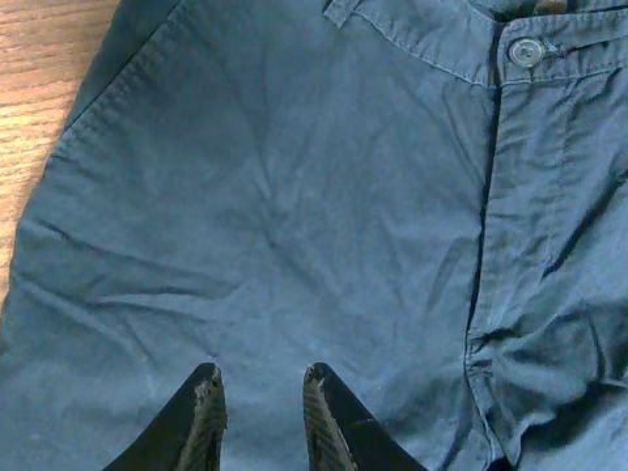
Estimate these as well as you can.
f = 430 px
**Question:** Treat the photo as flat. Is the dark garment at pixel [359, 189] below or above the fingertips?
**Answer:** In the photo, the dark garment at pixel [359, 189] is above the fingertips.

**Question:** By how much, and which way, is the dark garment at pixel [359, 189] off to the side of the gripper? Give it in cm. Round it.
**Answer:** Maybe 5 cm to the right.

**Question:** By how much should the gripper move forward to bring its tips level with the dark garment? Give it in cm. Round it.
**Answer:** About 16 cm along the axis.

